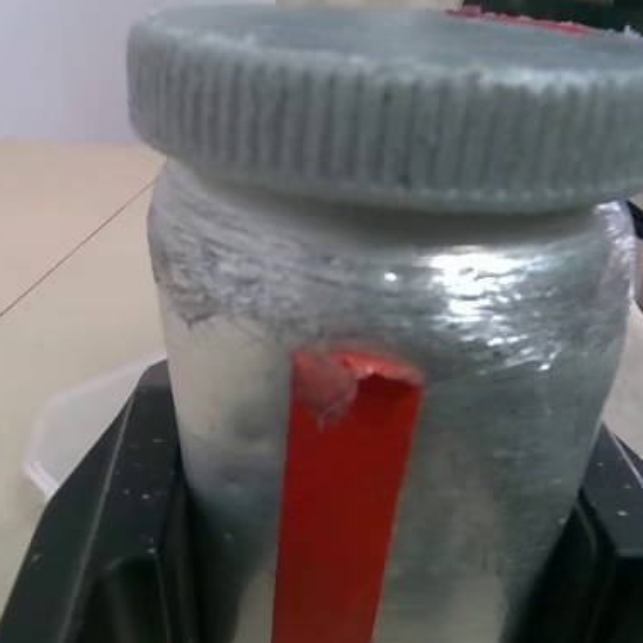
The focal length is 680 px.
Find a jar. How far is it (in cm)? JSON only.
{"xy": [303, 223], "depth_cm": 5.4}
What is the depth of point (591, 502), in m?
0.065
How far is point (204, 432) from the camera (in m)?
0.061
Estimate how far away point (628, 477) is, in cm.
6.9
